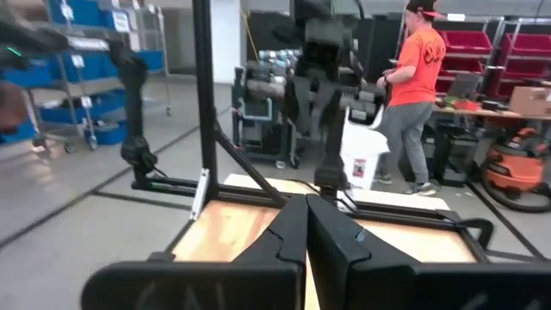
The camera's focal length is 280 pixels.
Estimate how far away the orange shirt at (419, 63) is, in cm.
210.4
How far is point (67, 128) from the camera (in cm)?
329.7
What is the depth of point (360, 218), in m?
0.80
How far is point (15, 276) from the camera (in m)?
1.63
